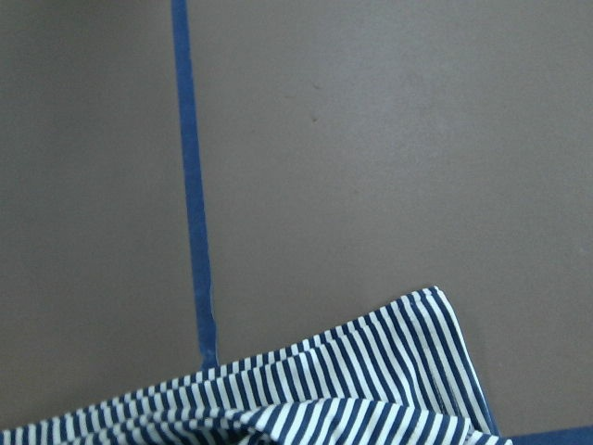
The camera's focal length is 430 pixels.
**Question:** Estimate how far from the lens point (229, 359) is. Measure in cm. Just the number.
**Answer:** 21.2

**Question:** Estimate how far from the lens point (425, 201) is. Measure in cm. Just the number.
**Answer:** 23.8

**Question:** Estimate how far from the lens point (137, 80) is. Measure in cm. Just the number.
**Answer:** 25.3

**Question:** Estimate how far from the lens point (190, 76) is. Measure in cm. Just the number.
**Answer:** 25.5

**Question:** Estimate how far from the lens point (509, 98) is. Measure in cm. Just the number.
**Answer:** 25.6

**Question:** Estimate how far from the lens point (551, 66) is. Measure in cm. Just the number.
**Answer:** 26.2

